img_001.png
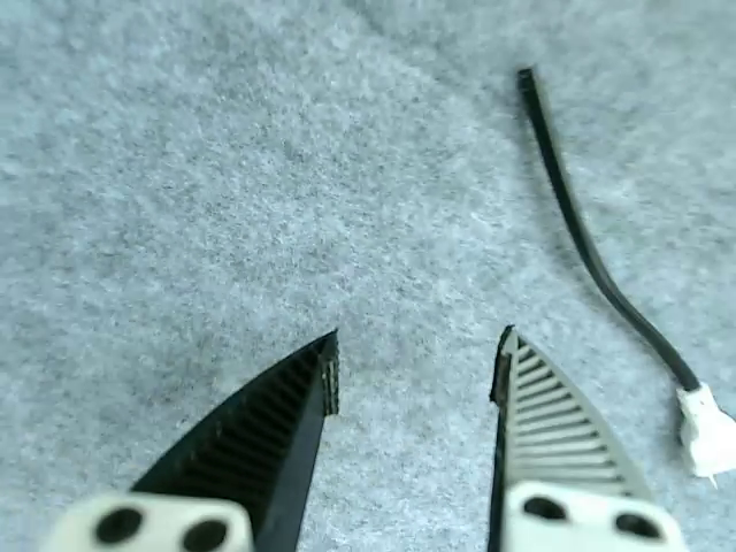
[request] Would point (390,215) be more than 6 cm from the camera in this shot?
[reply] Yes
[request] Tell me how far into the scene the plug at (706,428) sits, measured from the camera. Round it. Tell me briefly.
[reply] Around 19 cm.
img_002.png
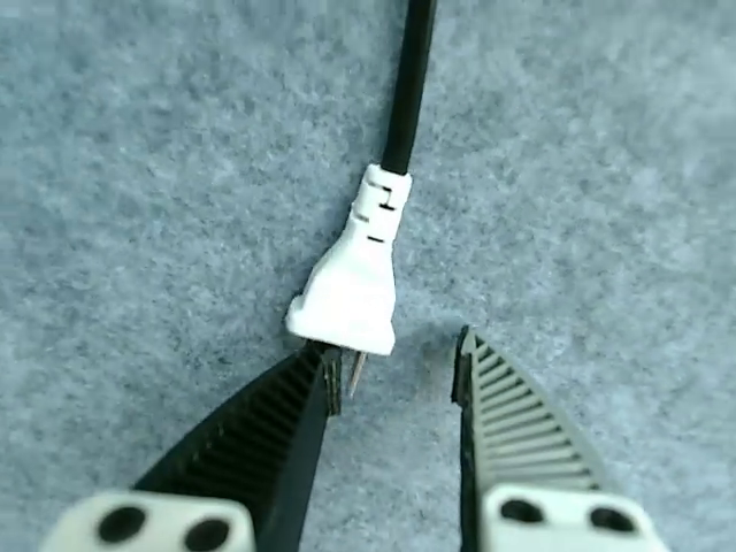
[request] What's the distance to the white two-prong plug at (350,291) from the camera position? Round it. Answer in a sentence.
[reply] That's 11 cm.
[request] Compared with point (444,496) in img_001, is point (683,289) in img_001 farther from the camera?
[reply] No
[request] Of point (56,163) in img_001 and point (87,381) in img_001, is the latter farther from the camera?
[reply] Yes
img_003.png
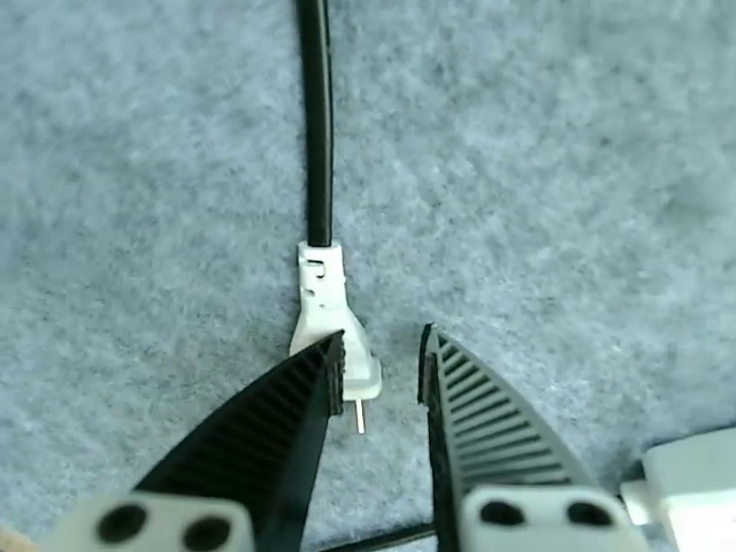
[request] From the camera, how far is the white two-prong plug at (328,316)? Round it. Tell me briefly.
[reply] 12 cm from the camera.
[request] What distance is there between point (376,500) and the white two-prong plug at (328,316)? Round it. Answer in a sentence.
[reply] My estimate is 7 cm.
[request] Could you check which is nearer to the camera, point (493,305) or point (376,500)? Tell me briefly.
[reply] Going with point (493,305).
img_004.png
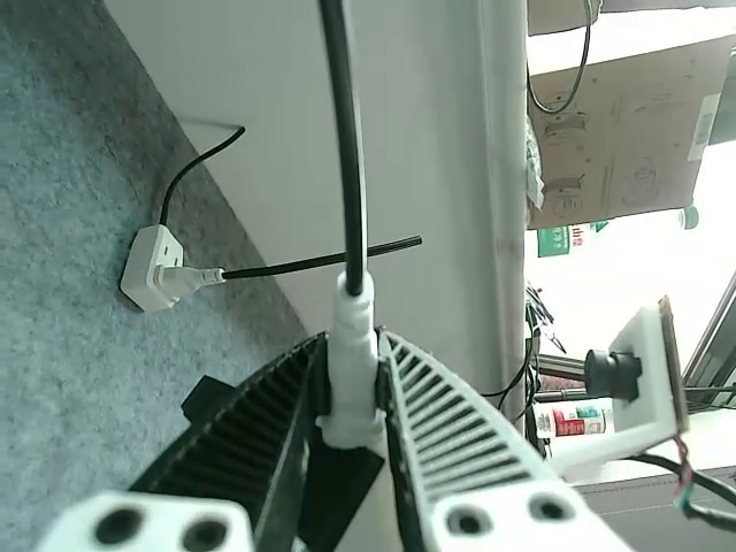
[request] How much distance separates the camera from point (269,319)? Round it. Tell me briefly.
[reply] 53 cm from the camera.
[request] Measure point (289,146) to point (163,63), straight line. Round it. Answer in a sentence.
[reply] It's about 12 cm.
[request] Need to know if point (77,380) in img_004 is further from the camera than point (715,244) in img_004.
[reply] No
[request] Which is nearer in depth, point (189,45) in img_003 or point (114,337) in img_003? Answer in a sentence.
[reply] Point (189,45) in img_003 is closer to the camera.
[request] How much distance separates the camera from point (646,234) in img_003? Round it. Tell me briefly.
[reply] 11 cm.
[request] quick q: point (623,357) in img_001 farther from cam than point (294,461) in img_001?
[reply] Yes
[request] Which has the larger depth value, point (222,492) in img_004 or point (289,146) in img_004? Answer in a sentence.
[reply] Point (289,146) in img_004 is more distant.
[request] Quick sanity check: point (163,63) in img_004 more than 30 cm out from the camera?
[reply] Yes
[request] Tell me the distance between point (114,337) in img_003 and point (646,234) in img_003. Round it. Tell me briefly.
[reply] roughly 13 cm
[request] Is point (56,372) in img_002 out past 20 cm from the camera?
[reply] No
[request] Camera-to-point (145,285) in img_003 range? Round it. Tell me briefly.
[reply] Depth: 13 cm.
